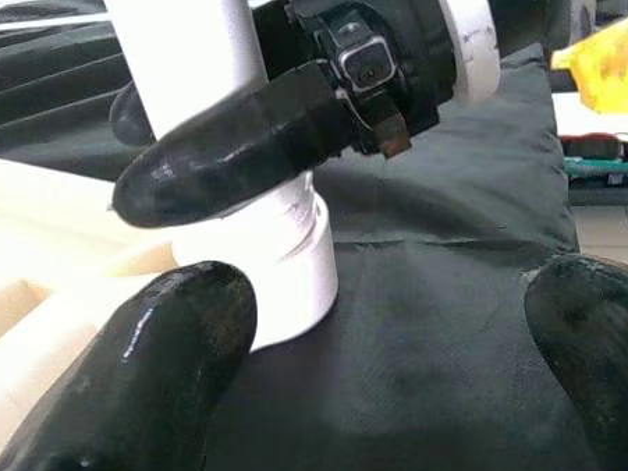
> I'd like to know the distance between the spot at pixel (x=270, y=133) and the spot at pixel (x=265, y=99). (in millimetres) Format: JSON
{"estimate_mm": 9}
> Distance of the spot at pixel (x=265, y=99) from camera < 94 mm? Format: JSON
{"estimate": false}
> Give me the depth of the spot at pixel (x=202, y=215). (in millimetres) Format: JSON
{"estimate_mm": 152}
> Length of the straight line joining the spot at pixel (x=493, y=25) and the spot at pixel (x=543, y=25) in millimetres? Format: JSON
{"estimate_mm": 17}
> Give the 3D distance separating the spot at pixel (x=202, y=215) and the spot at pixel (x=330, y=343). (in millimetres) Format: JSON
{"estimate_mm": 86}
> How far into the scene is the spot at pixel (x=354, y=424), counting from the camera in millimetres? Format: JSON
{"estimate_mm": 184}
